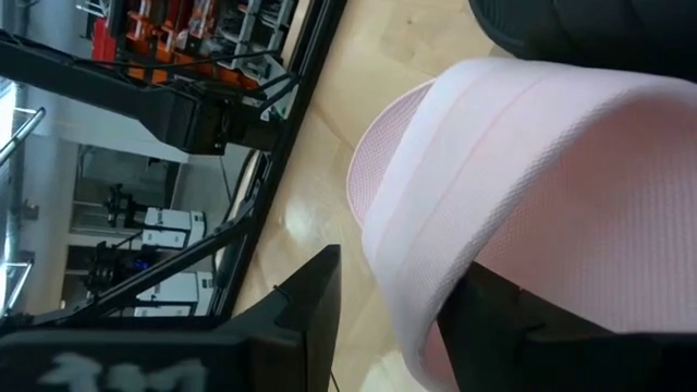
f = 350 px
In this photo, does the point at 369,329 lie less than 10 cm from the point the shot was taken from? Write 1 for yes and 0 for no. 0
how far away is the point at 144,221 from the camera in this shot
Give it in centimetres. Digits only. 461
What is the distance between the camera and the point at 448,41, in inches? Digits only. 10
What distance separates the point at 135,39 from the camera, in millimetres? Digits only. 1758
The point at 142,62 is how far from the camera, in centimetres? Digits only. 199
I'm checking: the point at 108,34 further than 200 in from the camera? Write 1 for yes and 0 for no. 0
